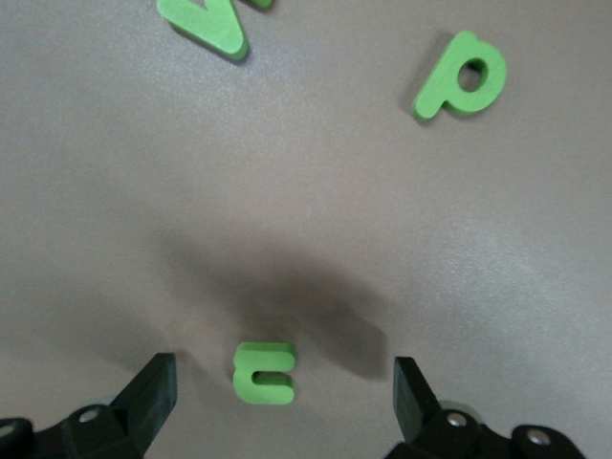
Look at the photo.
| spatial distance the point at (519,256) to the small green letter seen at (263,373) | 11.6cm. |
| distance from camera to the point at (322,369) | 15.6cm. |
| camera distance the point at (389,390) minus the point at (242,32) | 3.1cm. |
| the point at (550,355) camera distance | 15.7cm. |
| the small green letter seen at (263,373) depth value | 15.5cm. |
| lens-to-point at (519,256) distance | 15.0cm. |
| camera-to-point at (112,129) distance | 13.8cm. |
